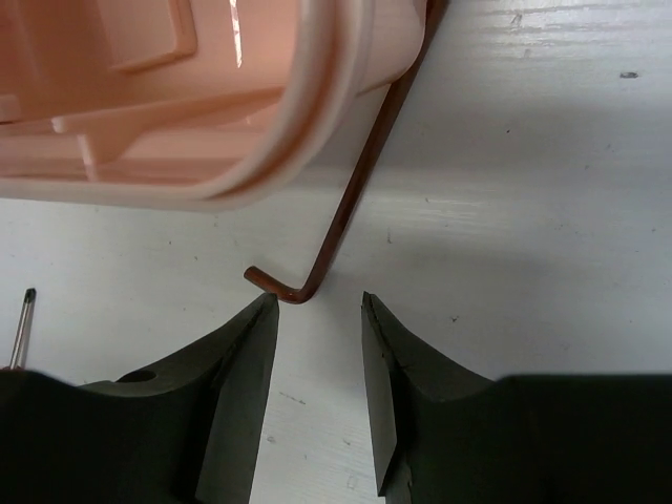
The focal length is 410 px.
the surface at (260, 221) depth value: 18.3 centimetres
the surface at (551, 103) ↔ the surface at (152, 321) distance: 22.5 centimetres
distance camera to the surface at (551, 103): 12.5 centimetres
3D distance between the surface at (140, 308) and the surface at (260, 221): 11.0 centimetres
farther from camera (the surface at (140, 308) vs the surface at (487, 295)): the surface at (140, 308)
